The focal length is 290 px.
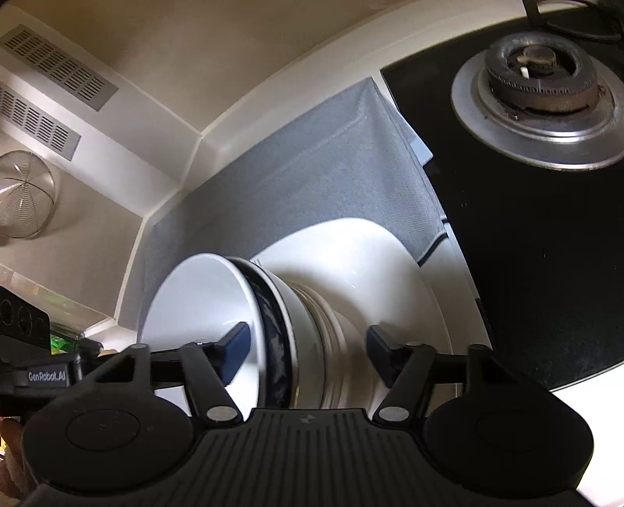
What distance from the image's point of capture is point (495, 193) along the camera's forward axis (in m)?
0.164

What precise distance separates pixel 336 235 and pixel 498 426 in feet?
0.477

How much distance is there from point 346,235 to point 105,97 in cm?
48.7

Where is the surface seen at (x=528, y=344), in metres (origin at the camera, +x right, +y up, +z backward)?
(0.112, -0.041, -0.118)

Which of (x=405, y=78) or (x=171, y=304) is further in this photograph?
(x=405, y=78)

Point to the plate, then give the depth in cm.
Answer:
(390,280), 15.3 cm

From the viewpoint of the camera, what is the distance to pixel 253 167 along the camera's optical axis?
0.387 metres

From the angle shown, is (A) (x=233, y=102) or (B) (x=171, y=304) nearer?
(B) (x=171, y=304)

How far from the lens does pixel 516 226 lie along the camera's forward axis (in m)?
0.146

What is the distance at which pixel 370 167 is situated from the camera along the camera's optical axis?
0.249 meters

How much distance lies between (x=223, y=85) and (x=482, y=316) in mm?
501

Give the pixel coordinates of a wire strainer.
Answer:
(20, 199)

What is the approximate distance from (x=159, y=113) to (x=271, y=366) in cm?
53.5

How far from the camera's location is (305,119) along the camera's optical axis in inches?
13.98

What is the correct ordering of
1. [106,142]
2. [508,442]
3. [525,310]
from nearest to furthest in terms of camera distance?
[508,442] → [525,310] → [106,142]

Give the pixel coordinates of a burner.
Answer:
(538, 90)

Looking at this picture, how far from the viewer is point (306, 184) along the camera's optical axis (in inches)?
11.87

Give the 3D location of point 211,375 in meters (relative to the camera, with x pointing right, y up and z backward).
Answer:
(-0.028, -0.031, -0.075)

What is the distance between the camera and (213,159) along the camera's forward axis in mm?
521

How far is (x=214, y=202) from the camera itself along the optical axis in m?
0.422
